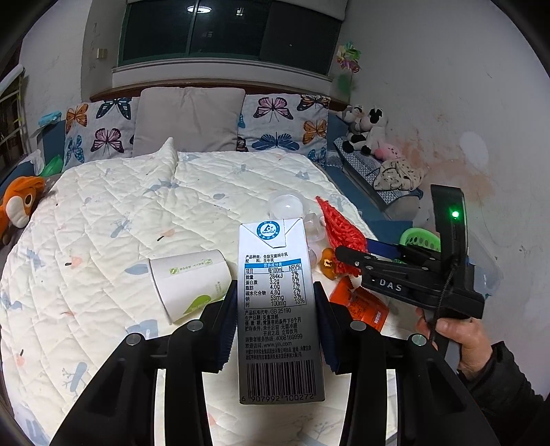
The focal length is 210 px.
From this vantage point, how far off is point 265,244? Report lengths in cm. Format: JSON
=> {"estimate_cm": 11.8}
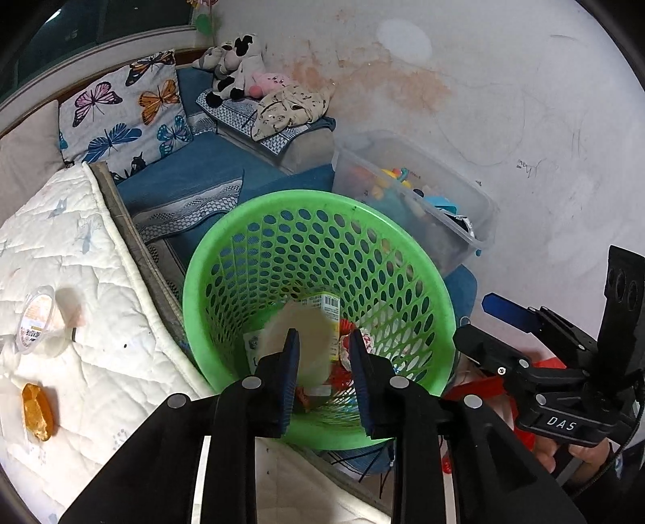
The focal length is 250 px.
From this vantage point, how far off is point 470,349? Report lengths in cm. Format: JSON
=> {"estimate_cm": 12.3}
